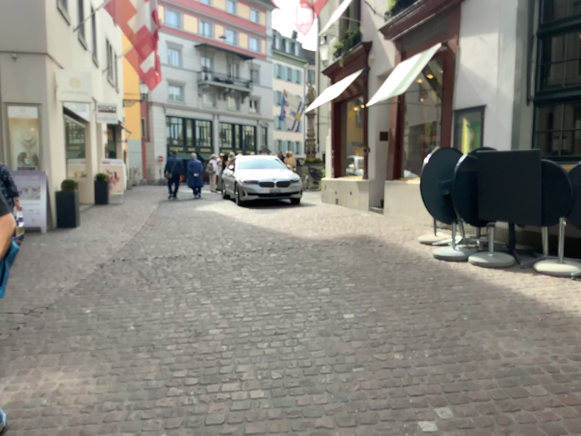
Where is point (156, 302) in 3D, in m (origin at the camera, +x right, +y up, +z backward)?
(-1.18, -0.76, -4.38)

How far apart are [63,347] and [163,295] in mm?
1278

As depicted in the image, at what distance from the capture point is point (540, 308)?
3654 mm

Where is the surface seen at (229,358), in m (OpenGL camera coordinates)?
(-0.36, -0.90, -3.07)

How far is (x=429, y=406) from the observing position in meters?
2.39

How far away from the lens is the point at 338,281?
476cm

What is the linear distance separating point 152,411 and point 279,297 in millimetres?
1962

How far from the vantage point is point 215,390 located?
268cm

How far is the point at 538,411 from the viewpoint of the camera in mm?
2303

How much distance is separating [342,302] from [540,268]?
2212mm

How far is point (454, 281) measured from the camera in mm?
4527

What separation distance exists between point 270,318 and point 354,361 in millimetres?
1025

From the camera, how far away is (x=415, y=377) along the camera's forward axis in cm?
269

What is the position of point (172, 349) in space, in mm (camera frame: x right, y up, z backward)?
(-770, -894, -3268)

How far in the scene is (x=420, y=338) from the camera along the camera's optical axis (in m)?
3.22

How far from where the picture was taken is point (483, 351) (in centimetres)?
296
